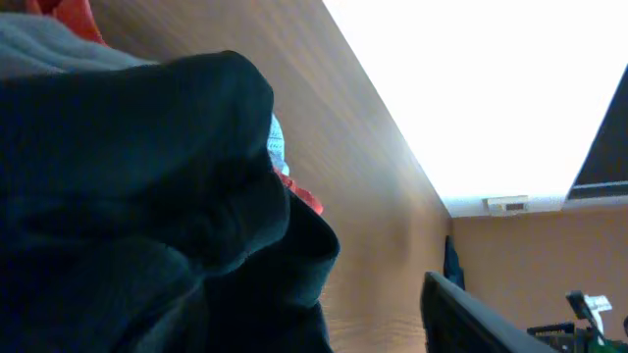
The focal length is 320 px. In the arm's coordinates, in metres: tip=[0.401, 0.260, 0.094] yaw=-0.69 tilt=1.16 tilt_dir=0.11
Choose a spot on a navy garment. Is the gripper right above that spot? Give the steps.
Navy garment: at (105, 135)
Spot straight below the gripper: (114, 277)
Error right in the picture ≈ -0.053 m
Error up in the picture ≈ 0.035 m
Picture right, in the arm's axes = (cos(yaw), sin(yaw)) = (cos(-0.69), sin(-0.69)) = (0.771, -0.637)
Picture up, in the arm's axes = (-sin(yaw), cos(yaw)) = (0.637, 0.771)
Move = error right · picture right + error up · picture up = -0.053 · (0.771, -0.637) + 0.035 · (0.637, 0.771) = (-0.019, 0.061) m
Goal = tip + move = (0.401, 0.260) + (-0.019, 0.061) = (0.382, 0.321) m
Length of the move = √((-0.019)² + 0.061²) = 0.064 m
Lined up (within 0.02 m)? 0.064 ≥ 0.02, so no
